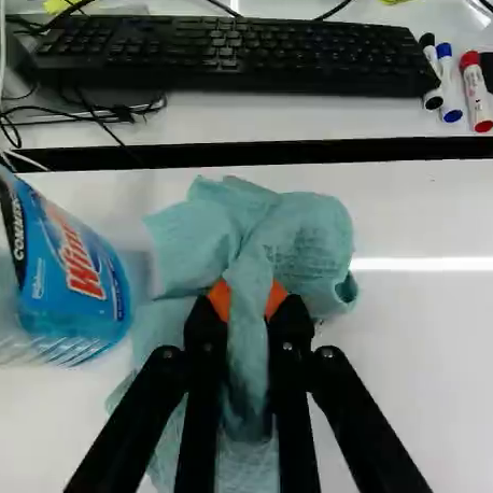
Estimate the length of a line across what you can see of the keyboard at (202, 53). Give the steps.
Actual size ≈ 42.6 cm
Edges: (37, 48), (426, 60)
Size in pixels = √((426 - 37)² + (60 - 48)²) = 389 px
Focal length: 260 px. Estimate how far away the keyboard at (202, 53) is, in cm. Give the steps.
Depth = focal length · actual size / size in pixels = 260 · 42.6 / 389 = 28.5 cm
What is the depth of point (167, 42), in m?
0.29
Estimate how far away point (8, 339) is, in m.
0.11
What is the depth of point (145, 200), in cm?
24.8
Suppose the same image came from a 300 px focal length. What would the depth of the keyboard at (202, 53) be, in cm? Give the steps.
Depth = focal length · actual size / size in pixels = 300 · 42.6 / 389 = 32.9 cm
